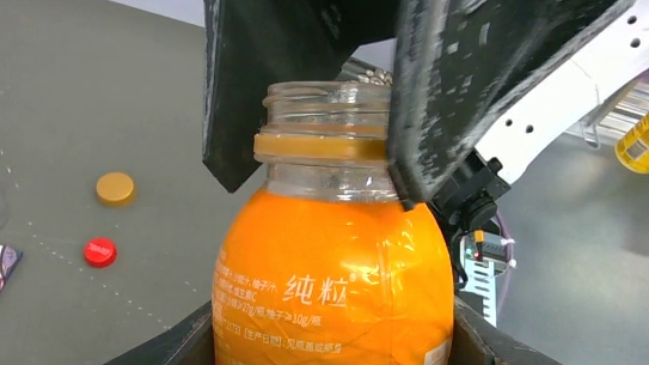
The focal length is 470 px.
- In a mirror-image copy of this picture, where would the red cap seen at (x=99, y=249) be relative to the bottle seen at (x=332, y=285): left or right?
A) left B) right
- B) right
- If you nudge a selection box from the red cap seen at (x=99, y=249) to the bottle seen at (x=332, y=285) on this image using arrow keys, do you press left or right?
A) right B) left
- A) right
